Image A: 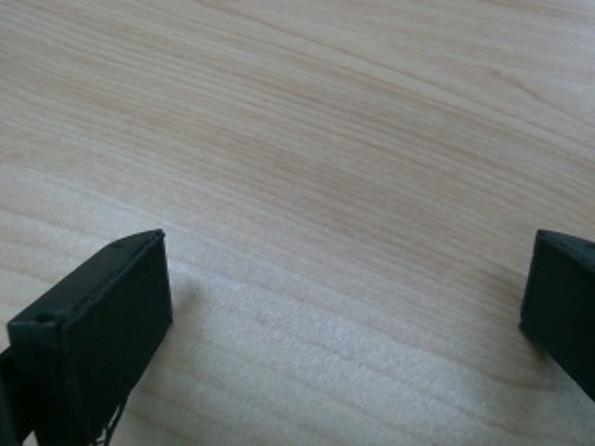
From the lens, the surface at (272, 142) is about 0.124 metres away.
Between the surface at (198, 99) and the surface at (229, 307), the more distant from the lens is the surface at (198, 99).
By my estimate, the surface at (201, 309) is 0.101 metres from the camera.
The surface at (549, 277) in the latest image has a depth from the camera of 0.076 metres.
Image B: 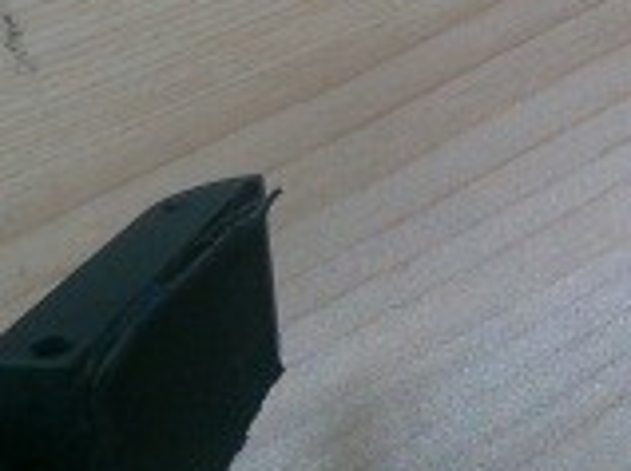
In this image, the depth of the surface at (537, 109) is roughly 0.148 metres.
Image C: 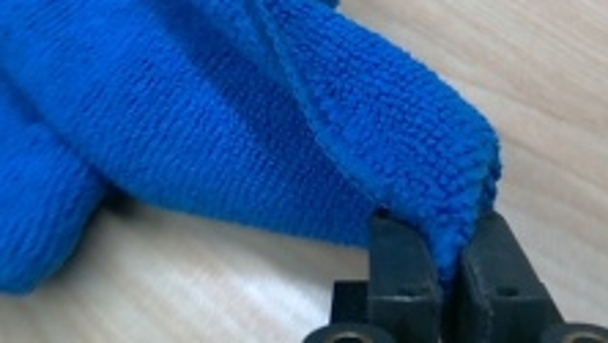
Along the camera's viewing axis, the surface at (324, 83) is 0.110 metres out.
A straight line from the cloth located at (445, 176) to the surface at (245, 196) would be 0.055 metres long.
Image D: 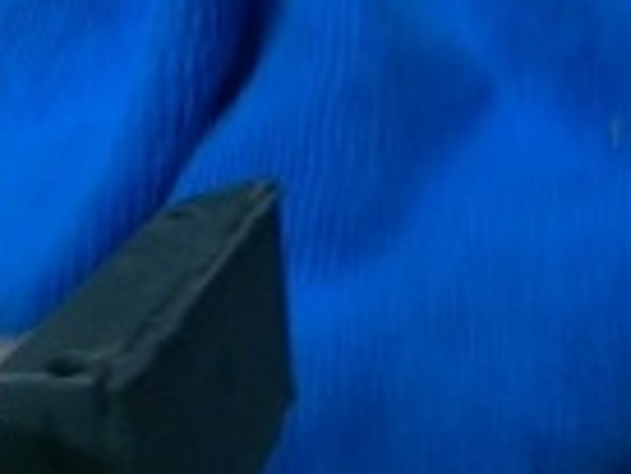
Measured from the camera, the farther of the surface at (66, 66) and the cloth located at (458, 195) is the surface at (66, 66).
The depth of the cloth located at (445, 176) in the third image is 0.094 metres.
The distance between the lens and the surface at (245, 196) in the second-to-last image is 0.135 metres.
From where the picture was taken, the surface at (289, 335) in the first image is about 0.097 metres away.
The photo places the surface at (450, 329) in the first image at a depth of 0.096 metres.
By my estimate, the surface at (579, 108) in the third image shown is 0.150 metres from the camera.
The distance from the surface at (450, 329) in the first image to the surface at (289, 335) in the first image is 0.039 metres.
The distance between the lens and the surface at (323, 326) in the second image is 0.138 metres.
